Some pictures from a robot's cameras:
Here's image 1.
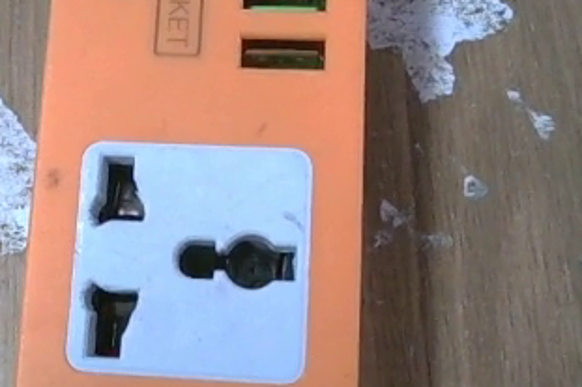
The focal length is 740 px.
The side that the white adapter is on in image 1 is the left.
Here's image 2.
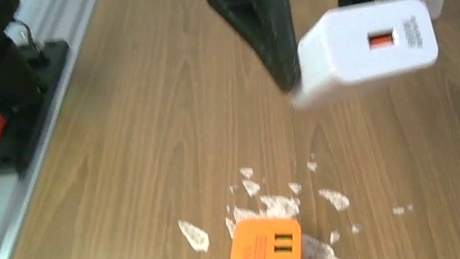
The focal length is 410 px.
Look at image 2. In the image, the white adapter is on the right.
